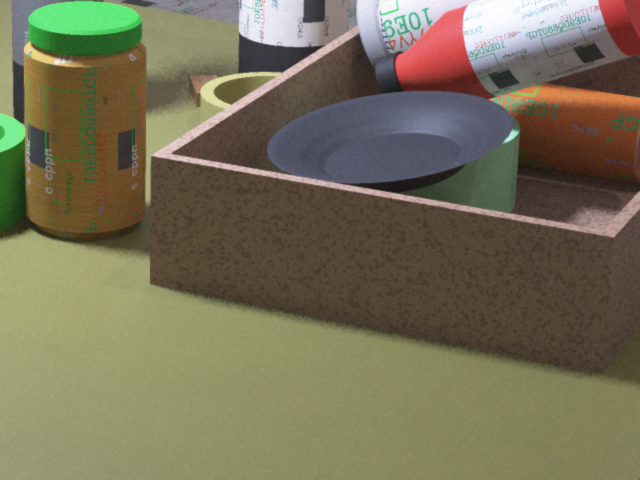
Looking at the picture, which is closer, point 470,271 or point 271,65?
point 470,271

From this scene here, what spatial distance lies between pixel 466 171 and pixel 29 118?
0.836ft

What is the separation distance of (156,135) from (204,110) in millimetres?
35

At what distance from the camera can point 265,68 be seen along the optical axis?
1.62 metres

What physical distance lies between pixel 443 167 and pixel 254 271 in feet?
0.42

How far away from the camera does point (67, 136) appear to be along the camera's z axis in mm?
1342

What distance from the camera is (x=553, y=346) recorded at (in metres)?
1.22

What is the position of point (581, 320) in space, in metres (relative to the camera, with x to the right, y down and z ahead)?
(0.134, 0.041, 1.211)

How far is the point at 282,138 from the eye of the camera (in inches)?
53.73

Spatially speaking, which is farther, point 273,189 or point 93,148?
point 93,148

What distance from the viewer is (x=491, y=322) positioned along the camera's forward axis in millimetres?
1232

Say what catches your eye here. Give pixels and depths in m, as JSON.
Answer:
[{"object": "bottle", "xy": [513, 46], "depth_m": 1.388}, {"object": "jar", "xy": [85, 119], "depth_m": 1.338}]

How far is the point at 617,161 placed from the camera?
146.0 cm

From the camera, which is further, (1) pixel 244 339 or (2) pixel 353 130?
(2) pixel 353 130

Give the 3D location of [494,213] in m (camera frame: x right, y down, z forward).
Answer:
(0.089, -0.014, 1.216)

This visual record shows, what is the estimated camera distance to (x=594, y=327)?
1.21 m

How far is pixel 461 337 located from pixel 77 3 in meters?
0.32

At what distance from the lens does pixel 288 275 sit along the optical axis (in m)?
1.27
